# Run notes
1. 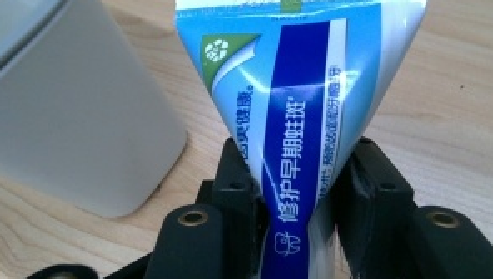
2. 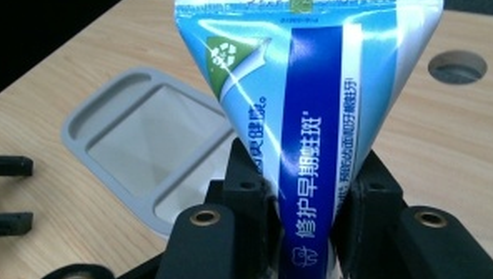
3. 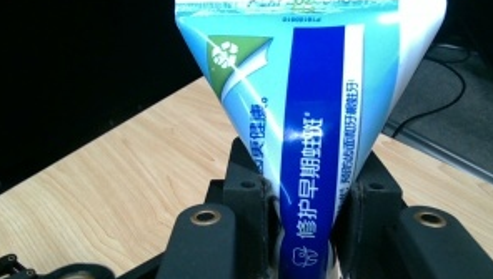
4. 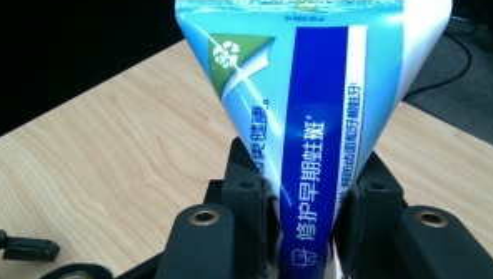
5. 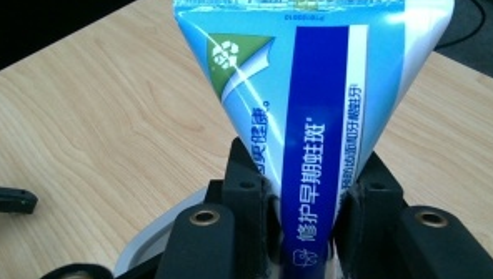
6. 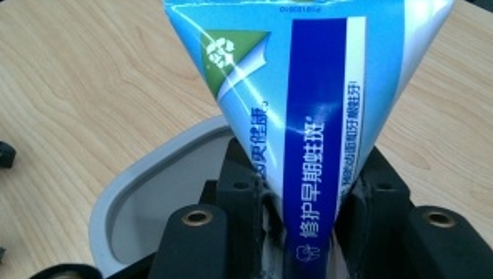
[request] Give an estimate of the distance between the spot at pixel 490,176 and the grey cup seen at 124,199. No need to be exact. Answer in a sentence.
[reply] I get 230 millimeters.
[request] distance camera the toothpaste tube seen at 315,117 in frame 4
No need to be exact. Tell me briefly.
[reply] 77 millimeters, roughly.
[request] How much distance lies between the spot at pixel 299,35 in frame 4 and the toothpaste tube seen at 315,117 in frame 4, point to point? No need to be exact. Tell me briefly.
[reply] Roughly 18 millimeters.
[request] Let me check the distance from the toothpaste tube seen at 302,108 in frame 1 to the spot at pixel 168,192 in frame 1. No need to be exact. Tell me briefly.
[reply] About 142 millimeters, straight-line.
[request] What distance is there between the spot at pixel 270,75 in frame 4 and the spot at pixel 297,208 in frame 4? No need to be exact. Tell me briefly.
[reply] About 30 millimeters.
